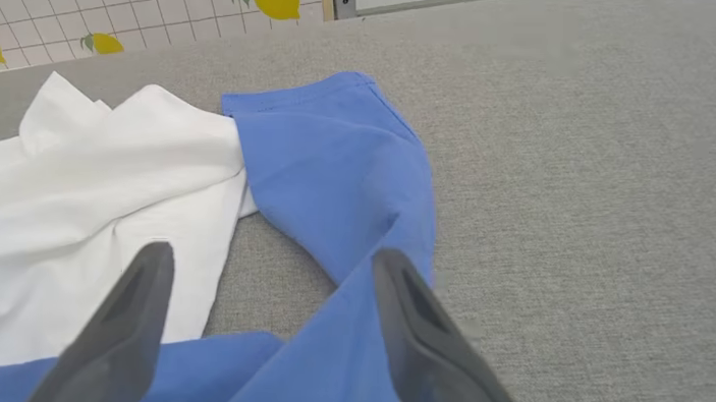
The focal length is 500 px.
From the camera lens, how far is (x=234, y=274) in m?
0.235

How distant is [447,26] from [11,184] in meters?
0.332

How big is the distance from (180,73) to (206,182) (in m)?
0.157

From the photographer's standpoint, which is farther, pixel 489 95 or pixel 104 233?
pixel 489 95

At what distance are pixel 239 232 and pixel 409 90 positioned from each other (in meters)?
0.156

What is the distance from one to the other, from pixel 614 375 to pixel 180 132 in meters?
0.222

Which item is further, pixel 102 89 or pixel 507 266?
pixel 102 89

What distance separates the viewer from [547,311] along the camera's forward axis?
0.738ft

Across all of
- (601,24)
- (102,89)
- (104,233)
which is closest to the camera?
(104,233)

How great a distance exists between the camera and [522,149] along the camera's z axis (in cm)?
29.7

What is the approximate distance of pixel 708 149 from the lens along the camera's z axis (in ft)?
0.982

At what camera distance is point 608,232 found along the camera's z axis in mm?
256

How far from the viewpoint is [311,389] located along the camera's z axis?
15.7cm

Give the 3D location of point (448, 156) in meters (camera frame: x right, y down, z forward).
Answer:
(0.048, -0.024, 0.292)

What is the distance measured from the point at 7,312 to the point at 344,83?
23.1 centimetres

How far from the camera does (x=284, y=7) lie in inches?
35.60

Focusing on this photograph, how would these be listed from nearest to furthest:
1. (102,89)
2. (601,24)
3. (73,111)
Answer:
(73,111) → (102,89) → (601,24)

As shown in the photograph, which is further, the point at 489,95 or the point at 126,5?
the point at 126,5

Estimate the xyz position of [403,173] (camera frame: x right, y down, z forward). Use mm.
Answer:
(20, -12, 235)

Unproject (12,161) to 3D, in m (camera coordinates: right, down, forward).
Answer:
(-0.197, -0.024, 0.260)

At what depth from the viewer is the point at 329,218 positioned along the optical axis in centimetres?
23.9

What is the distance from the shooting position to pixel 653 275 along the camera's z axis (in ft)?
0.786

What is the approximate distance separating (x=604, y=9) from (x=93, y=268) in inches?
16.22
